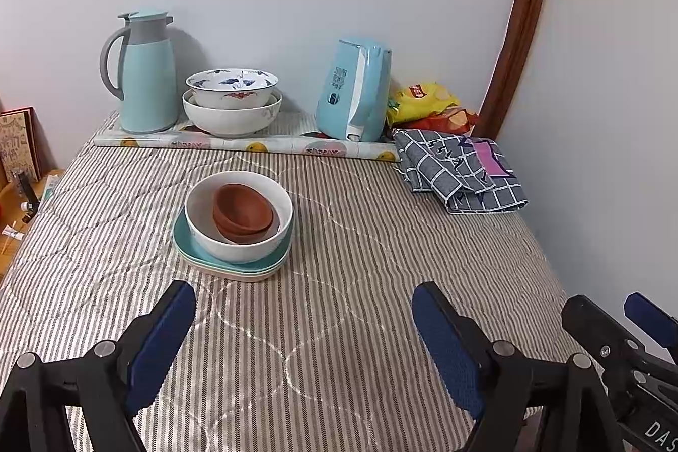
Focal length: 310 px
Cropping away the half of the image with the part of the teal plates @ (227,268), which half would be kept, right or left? right
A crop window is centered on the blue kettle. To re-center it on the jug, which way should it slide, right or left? left
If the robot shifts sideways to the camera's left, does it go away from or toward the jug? toward
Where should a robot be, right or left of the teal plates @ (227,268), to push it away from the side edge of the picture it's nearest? left
